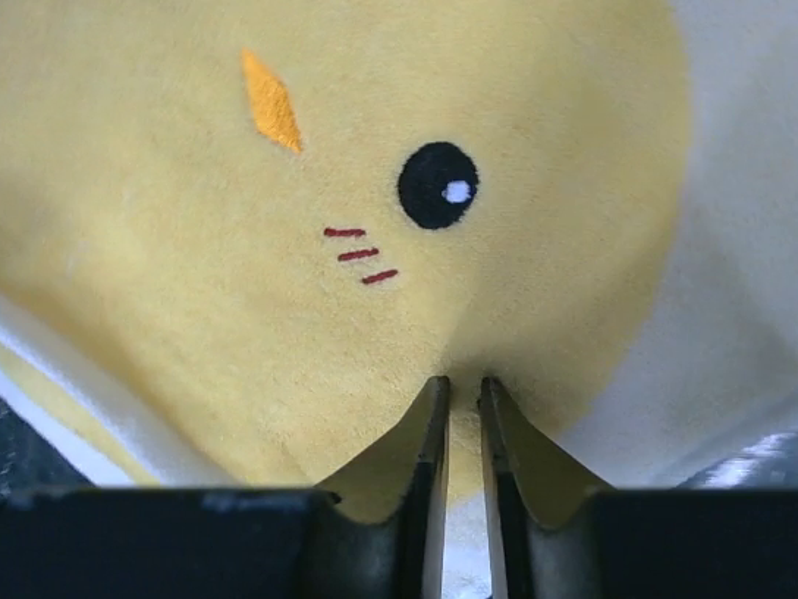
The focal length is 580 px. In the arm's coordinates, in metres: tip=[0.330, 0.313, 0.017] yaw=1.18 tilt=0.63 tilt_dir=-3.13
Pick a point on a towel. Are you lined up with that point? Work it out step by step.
Towel: at (627, 187)
Spot straight below the gripper: (474, 378)
Offset right in the picture ≈ 0.037 m
Offset up in the picture ≈ 0.052 m
Picture right, in the arm's axes = (cos(yaw), sin(yaw)) = (cos(1.18), sin(1.18)) = (0.381, 0.925)
Picture up, in the arm's axes = (-sin(yaw), cos(yaw)) = (-0.925, 0.381)
Move = offset right × picture right + offset up × picture up = 0.037 × (0.381, 0.925) + 0.052 × (-0.925, 0.381) = (-0.034, 0.054) m
Target = tip + move = (0.330, 0.313) + (-0.034, 0.054) = (0.296, 0.367) m
Length of the move = √((-0.034)² + 0.054²) = 0.064 m
Lined up (within 0.02 m)? 0.064 ≥ 0.02, so no
